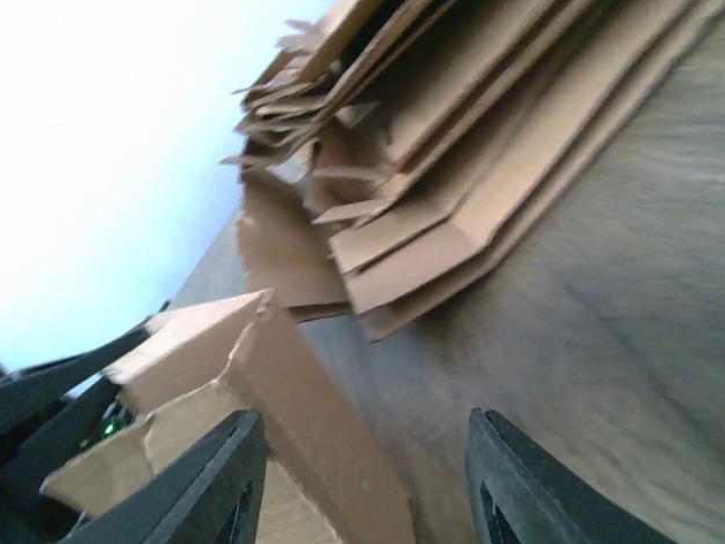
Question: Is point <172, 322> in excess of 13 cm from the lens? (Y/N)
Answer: Y

